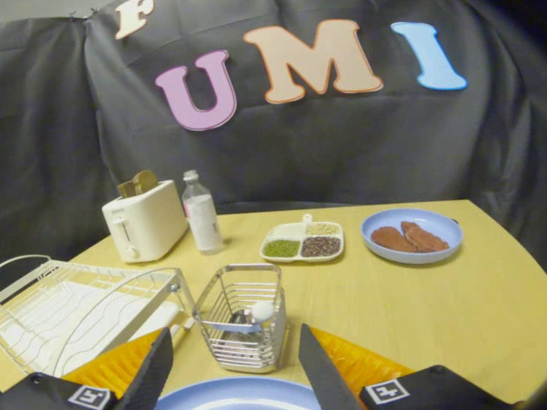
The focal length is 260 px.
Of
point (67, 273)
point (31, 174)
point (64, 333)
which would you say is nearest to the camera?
point (64, 333)

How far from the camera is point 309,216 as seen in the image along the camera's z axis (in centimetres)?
58.0

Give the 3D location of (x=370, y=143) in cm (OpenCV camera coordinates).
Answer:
(27.7, -20.3, 67.9)

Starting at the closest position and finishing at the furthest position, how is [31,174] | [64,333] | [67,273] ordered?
[64,333], [67,273], [31,174]

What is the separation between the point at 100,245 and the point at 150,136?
50.0cm

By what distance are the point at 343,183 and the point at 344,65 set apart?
1.346 feet

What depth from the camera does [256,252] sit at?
50.0 centimetres

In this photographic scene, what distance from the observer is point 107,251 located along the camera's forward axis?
64.1cm

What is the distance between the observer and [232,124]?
77.7cm

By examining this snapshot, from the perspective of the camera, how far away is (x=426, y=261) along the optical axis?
1.143 feet

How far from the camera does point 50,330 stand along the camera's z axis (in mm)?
283

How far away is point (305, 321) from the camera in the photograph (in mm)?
301

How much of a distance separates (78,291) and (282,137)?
71.9 cm

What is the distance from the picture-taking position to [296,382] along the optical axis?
188 millimetres

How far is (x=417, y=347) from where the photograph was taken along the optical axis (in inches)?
8.47

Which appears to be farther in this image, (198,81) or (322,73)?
(198,81)

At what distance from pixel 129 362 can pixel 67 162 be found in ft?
3.448

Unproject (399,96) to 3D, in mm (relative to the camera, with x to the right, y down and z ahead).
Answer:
(366, -359, 603)

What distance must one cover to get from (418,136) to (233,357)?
73.1cm

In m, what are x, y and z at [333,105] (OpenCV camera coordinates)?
(0.179, -0.328, 0.671)

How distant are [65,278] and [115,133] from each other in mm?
710

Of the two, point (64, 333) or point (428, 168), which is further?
point (428, 168)

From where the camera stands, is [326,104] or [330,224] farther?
[326,104]
